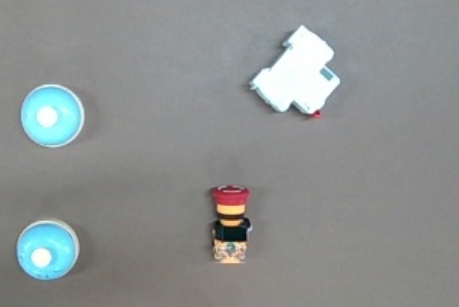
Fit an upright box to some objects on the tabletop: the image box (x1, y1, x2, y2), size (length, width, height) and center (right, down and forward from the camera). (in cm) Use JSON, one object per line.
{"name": "blue round cup", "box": [21, 85, 85, 148], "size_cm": [6.0, 5.4, 4.6], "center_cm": [-17.4, -3.9, 57.9]}
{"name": "blue round cup", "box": [17, 219, 80, 280], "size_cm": [5.9, 5.6, 4.5], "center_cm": [-18.6, 9.7, 59.0]}
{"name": "small toy figure", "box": [211, 186, 252, 263], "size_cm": [7.8, 3.9, 2.9], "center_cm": [0.2, 7.3, 61.2]}

